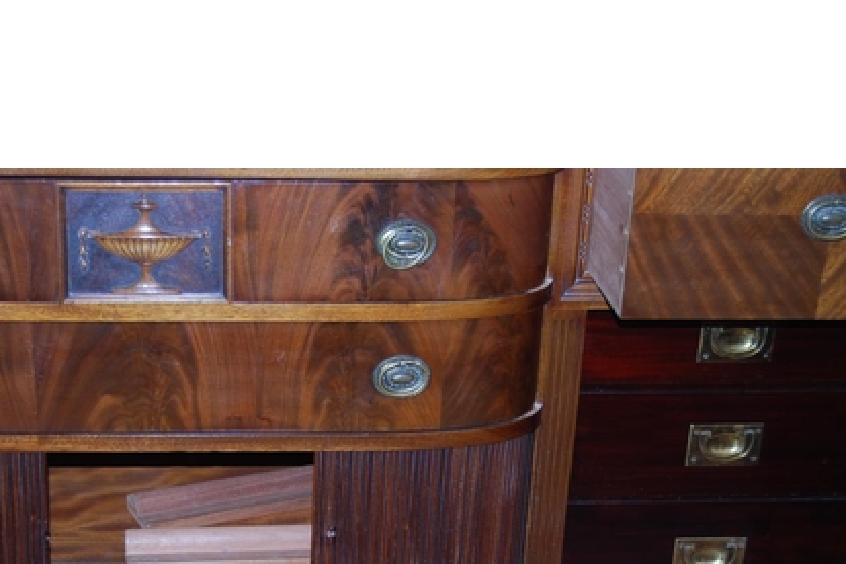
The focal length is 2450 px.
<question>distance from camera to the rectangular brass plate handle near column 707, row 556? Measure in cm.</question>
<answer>293 cm</answer>
